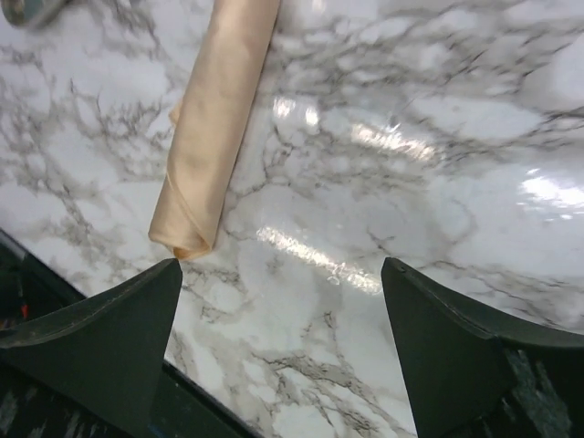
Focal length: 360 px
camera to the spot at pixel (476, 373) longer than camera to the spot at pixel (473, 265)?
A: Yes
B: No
B

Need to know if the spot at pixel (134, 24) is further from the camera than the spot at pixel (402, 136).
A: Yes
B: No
A

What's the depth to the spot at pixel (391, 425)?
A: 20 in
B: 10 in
B

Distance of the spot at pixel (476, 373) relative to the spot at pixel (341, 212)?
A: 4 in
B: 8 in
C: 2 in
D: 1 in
B

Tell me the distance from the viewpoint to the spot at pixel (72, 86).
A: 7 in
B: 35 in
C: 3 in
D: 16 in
D

